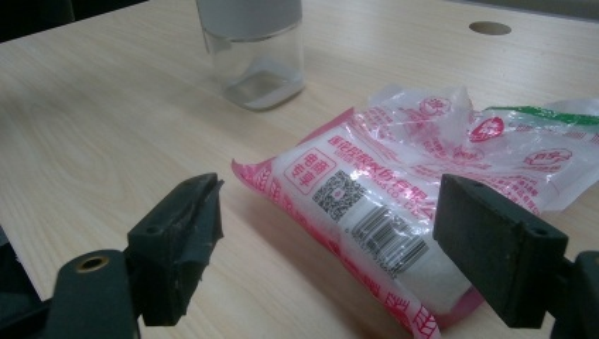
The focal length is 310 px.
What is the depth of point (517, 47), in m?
0.355
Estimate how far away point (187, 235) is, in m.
0.075
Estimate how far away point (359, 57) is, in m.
0.357
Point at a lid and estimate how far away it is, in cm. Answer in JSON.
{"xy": [236, 19], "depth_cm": 22.7}
